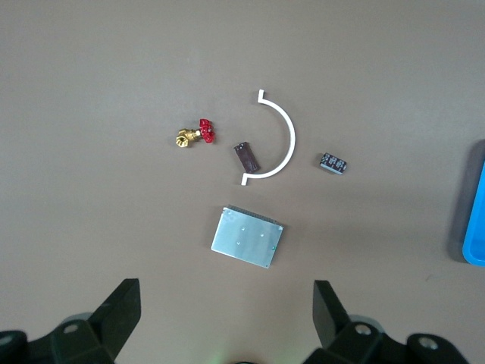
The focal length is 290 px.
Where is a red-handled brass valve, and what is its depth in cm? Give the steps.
Position in the image: (187, 136)
Edges: (178, 135), (213, 130)
Size in the image = sqrt((213 - 178)^2 + (135 - 130)^2) = 35 px
Physical size: about 7.4 cm
Depth = focal length * physical size / size in the image = 290 * 7.4 / 35 = 61.3 cm
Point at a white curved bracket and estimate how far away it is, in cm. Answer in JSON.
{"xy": [261, 100], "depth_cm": 59.0}
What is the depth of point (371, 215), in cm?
63.2
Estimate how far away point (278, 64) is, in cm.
59.9
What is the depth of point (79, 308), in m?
0.707
